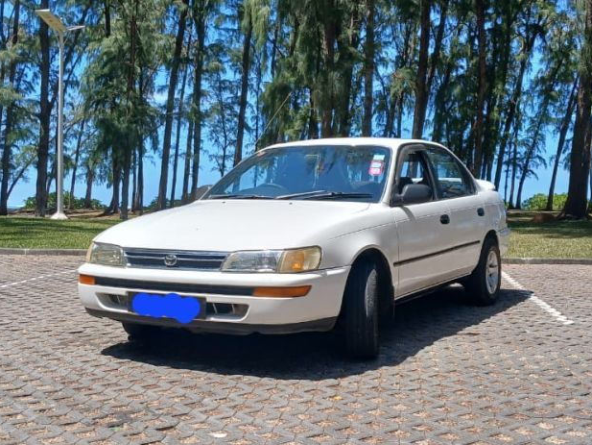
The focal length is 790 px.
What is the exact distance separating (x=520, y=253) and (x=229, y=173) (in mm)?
9007

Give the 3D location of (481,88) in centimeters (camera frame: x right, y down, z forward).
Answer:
(611, -439, 2601)

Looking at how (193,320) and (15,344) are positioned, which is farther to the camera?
(15,344)

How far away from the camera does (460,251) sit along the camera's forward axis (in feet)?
24.9

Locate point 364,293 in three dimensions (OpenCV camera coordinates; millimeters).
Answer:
(486, 506, 5621)

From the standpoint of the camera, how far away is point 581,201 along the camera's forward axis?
27534 millimetres

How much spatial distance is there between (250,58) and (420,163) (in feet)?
90.7

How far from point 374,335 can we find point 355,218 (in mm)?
863

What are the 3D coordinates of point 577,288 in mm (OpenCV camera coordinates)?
(3655, 861, 10214)

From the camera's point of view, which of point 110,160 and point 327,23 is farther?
point 110,160

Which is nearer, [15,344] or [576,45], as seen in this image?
[15,344]

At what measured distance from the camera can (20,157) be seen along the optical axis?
43.3 metres

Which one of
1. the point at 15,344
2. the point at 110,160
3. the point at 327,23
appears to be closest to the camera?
the point at 15,344

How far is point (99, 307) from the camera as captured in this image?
5827mm

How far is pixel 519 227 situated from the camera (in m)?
24.1

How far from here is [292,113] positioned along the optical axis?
81.0 feet

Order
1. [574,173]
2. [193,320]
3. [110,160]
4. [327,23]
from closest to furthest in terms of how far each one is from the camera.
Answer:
[193,320] < [327,23] < [574,173] < [110,160]

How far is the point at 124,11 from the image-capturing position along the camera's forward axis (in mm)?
34469

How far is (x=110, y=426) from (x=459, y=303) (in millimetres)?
5298

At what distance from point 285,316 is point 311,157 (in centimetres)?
220

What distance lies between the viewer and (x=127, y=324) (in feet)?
20.5

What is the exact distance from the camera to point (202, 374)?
533 centimetres

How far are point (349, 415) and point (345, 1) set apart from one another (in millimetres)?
21692
